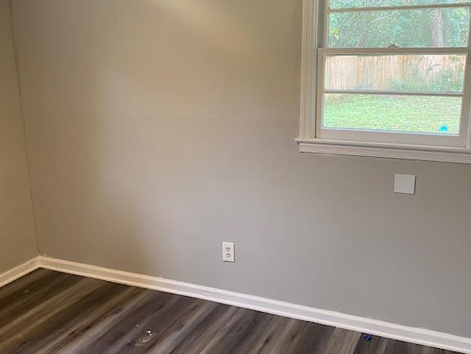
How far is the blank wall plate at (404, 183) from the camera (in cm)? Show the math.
Endpoints: (393, 184), (415, 184)
Real size ≈ 11.8 cm
Apparent size = 415 − 393 = 22 px
Focal length ≈ 490 px
Depth = focal length × real size / apparent size = 490 × 11.8 / 22 = 262.8 cm
